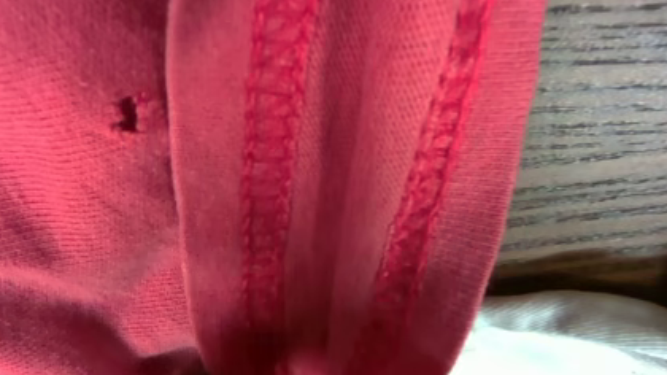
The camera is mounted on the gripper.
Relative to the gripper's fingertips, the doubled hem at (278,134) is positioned 0.5 cm to the left, 4.9 cm up and 0.9 cm back.
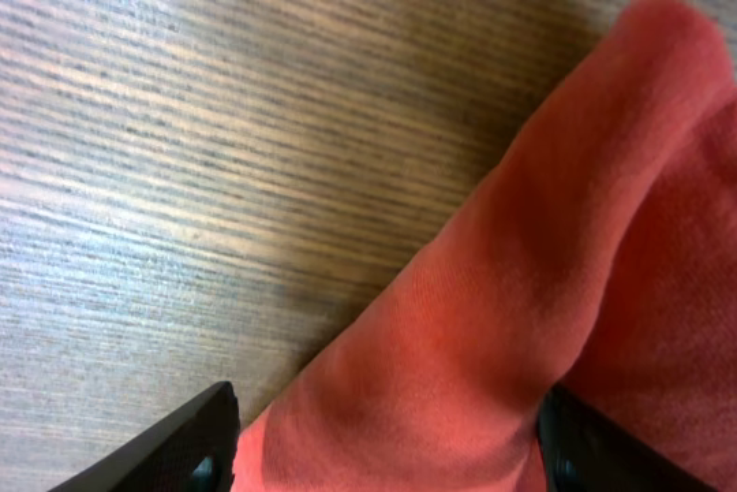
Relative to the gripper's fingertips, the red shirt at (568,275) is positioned 3.3 cm to the right, 3.2 cm up and 0.0 cm forward.
